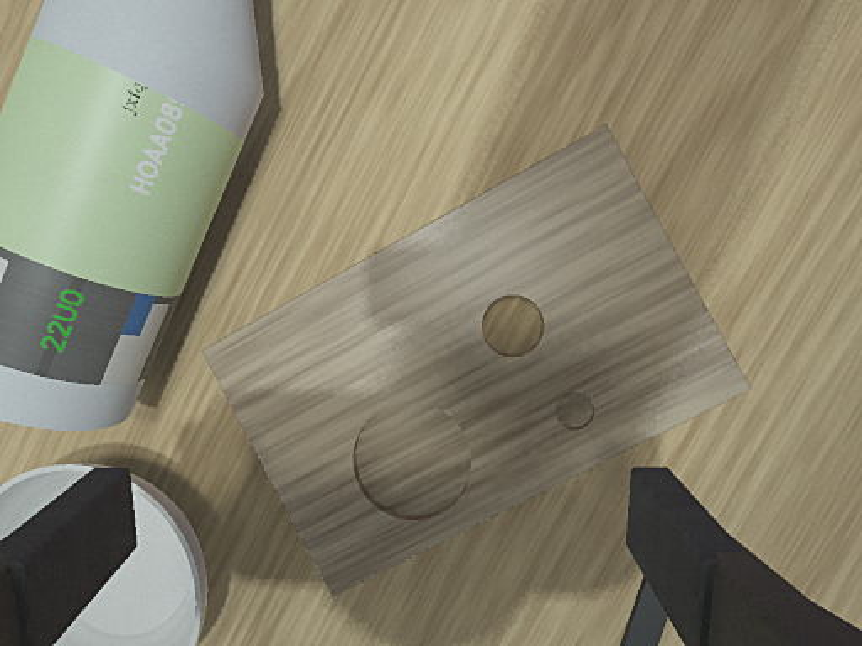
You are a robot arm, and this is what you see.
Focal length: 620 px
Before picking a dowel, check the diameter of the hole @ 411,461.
4 cm
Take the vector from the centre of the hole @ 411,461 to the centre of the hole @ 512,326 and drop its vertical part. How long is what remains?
6 cm
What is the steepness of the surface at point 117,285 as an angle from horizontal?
54 degrees
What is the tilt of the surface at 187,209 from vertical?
13 degrees
